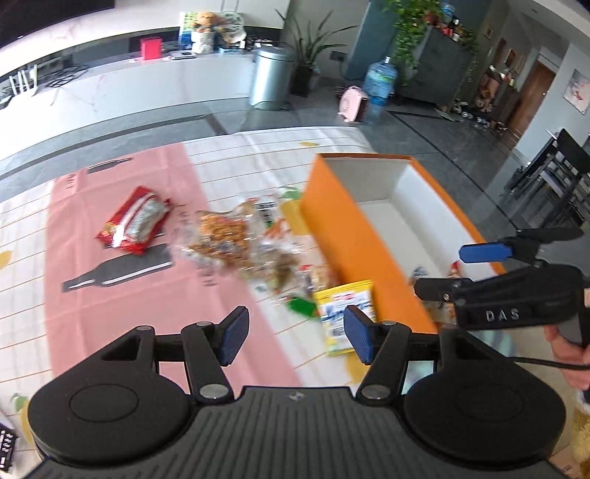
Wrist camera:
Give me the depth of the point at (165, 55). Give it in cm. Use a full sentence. The distance between the lens and the point at (165, 55) is 122.5 centimetres.
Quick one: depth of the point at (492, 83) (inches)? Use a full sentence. The point at (492, 83) has a depth from the camera of 122.6 inches.
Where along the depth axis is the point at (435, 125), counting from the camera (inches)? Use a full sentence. The distance from the camera to the point at (435, 125) is 91.4 inches.
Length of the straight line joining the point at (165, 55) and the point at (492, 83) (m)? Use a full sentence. The straight-line distance between the point at (165, 55) and the point at (492, 83) is 4.798 metres.
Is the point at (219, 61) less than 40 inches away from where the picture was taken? no
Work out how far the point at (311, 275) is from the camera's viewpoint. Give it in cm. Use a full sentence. The depth of the point at (311, 275) is 34.8 centimetres.
